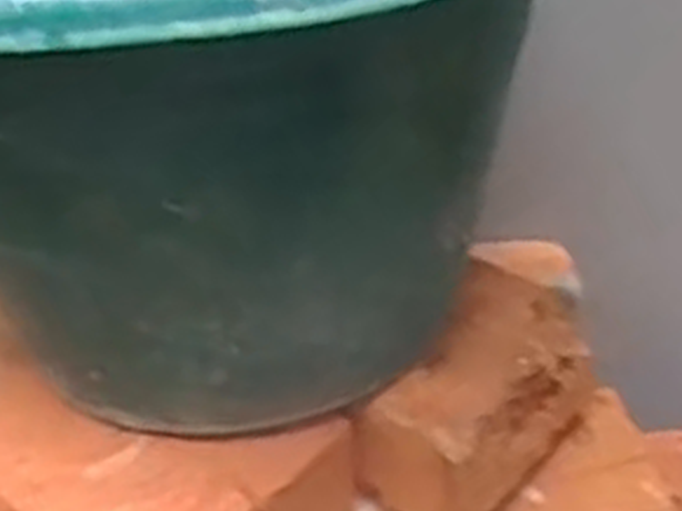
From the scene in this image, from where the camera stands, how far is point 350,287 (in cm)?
43.6

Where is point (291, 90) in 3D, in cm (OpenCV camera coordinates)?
(-1.4, -4.6, 37.1)

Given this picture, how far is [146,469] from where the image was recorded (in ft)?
1.507

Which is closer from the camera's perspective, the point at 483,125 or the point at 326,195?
the point at 326,195

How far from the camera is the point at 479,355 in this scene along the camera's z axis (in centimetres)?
49.8

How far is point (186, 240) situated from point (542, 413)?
18.3 cm

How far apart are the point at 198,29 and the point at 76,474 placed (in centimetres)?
19.2

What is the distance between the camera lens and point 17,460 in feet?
1.533

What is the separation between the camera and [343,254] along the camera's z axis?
425mm

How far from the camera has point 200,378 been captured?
0.445m

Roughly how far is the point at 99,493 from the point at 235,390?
0.054 m

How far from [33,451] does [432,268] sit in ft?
0.490

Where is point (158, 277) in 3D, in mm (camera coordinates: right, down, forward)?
(-55, 6, 414)

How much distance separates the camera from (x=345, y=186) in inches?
16.09

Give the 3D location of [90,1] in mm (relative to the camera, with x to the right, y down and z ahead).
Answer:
(-62, -63, 332)

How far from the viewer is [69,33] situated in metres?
0.334

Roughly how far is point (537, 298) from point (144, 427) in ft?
0.534

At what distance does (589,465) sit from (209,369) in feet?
0.591

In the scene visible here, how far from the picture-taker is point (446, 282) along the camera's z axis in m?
0.468
